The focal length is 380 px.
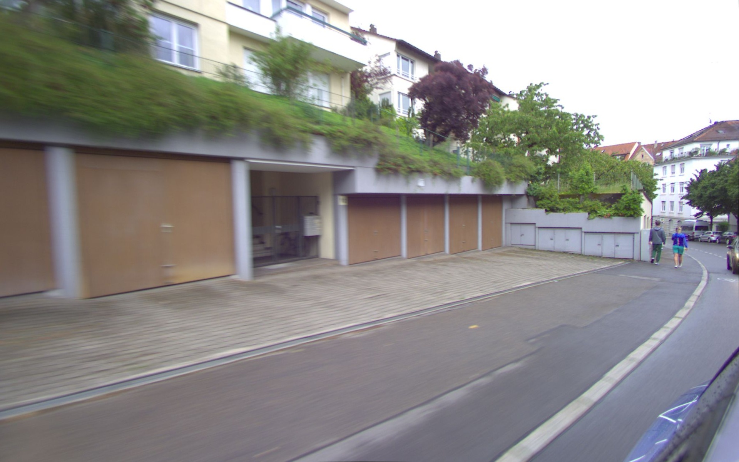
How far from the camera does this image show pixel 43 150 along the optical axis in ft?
19.0

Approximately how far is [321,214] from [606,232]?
1395 centimetres

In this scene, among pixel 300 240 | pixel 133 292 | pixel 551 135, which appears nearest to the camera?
pixel 133 292

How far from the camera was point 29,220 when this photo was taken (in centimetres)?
569

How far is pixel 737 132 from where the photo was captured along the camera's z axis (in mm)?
66652

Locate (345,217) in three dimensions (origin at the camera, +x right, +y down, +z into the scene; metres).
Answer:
(-0.55, -0.26, 11.27)

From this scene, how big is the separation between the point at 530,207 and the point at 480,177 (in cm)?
484

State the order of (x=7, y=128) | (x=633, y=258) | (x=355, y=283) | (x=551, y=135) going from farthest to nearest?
(x=551, y=135) → (x=633, y=258) → (x=355, y=283) → (x=7, y=128)

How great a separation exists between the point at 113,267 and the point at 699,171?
283ft

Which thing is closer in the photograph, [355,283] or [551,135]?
[355,283]

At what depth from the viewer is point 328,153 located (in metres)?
9.79

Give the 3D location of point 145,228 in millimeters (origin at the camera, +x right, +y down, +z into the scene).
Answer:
(-3932, 36, 6852)

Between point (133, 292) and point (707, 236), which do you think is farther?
point (707, 236)

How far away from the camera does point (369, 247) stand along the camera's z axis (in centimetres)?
1222

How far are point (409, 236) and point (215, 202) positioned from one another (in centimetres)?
762

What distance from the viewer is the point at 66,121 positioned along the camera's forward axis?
5795mm

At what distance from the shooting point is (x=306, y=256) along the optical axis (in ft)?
37.0

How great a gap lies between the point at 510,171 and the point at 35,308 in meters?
18.1

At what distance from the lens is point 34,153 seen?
18.7ft

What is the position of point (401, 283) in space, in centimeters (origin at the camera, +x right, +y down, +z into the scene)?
(83, 122, 852)

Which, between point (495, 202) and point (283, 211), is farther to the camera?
point (495, 202)

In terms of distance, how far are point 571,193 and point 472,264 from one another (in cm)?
969

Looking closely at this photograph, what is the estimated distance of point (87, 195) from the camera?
6.20m
